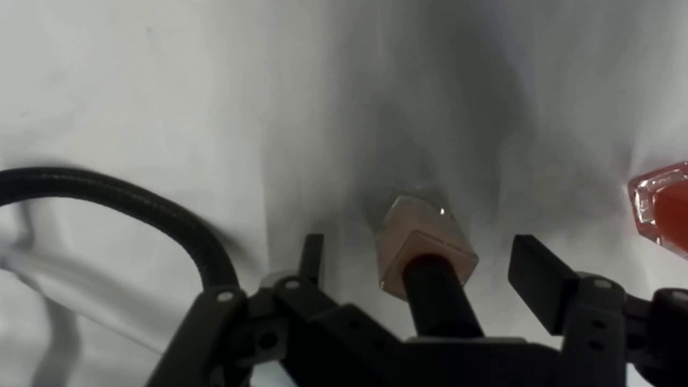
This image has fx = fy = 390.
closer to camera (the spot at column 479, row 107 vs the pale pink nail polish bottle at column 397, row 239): The pale pink nail polish bottle at column 397, row 239.
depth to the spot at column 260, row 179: 6.9 inches.
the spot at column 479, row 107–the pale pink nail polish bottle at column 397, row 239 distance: 2.7 inches.
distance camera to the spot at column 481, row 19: 6.0 inches.
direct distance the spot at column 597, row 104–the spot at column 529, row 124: 1.1 inches.
